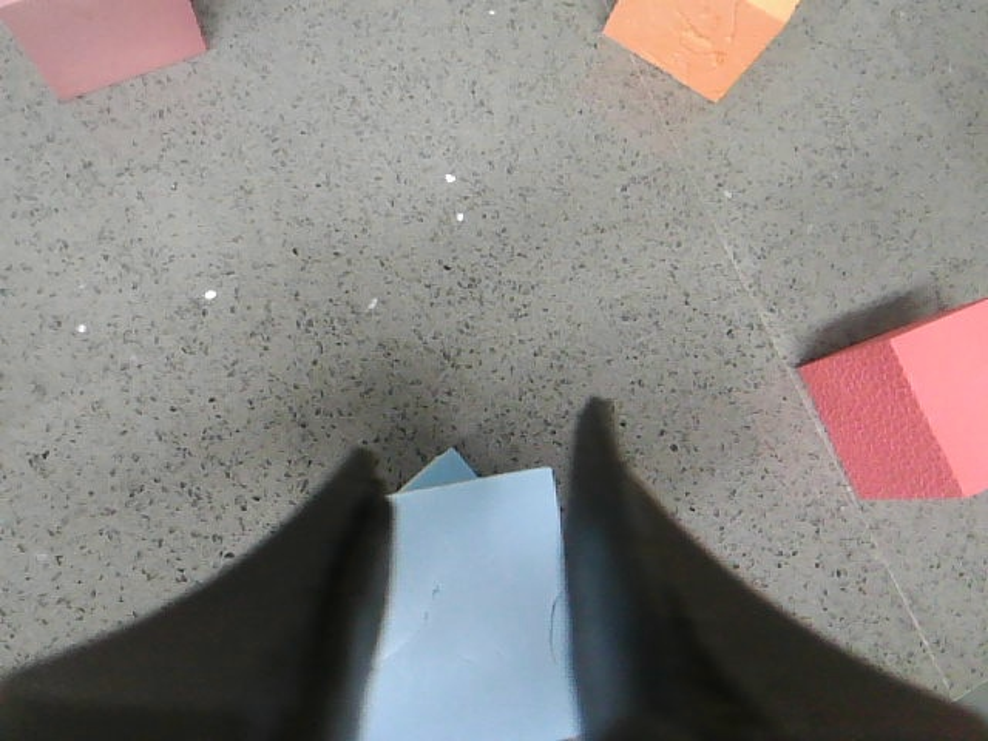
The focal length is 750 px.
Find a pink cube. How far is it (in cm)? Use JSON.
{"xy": [900, 400], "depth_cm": 27.3}
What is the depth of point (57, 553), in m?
0.268
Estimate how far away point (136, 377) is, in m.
0.285
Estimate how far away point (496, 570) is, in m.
0.175
